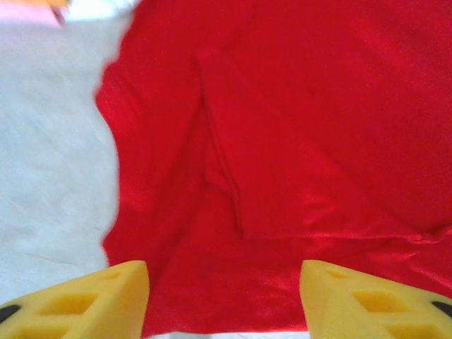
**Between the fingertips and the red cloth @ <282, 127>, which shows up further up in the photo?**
the red cloth @ <282, 127>

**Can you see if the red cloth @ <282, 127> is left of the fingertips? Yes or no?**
no

